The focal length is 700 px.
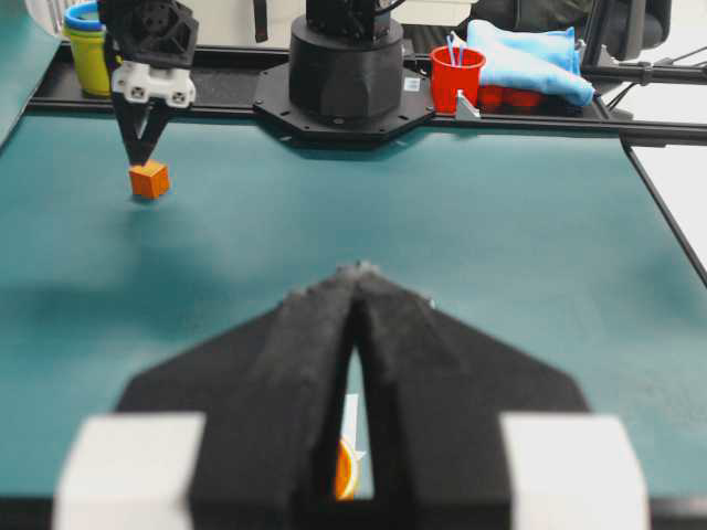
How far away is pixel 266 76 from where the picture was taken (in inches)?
32.99

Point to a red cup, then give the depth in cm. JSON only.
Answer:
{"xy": [455, 77], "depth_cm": 79.8}

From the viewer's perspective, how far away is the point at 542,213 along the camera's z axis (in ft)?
2.15

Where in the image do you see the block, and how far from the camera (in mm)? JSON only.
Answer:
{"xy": [149, 180], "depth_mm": 645}

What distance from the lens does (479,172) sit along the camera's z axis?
0.71 m

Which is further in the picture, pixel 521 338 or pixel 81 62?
pixel 81 62

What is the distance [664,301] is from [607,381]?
4.54 inches

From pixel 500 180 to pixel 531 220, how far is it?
71mm

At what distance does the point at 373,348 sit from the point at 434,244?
536 mm

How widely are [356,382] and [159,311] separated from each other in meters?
0.16

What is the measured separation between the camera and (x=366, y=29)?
0.73 m

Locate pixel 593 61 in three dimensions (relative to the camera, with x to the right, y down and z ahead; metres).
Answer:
(0.346, -0.273, 0.959)

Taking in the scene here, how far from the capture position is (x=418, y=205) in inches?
26.05

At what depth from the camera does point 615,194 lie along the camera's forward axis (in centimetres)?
68.7

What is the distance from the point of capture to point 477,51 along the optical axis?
829 mm

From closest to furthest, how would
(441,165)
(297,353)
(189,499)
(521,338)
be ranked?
1. (189,499)
2. (297,353)
3. (521,338)
4. (441,165)

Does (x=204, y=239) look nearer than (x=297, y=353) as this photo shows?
No

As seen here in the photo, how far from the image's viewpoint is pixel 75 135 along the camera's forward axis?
74.3 centimetres

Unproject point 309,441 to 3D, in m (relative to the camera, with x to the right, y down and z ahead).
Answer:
(-0.003, 0.017, 0.064)
